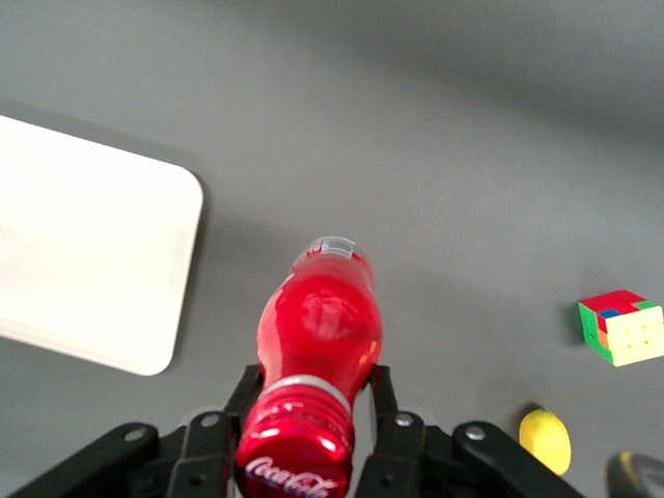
Judging from the image, how far is the bottle at <316, 348> from the puzzle cube at <620, 327> in inches? Digits only.
16.8
Judging from the image, how far is the surface at <150, 143> from the surface at <636, 439> in inches? Digits only.
27.4
Judging from the image, how far is the surface at <157, 33> from the surface at <381, 111> in inches? Digits only.
10.0
Judging from the image, how far is the surface at <252, 316> from the surface at <87, 71> in inches? Digits only.
13.0
Depth ordering question: the puzzle cube at <620, 327> in front of the surface at <636, 439> relative to the camera?
Yes.
I'm trying to tell which is farther from the camera, the bottle at <316, 348> or the surface at <381, 111>.
surface at <381, 111>
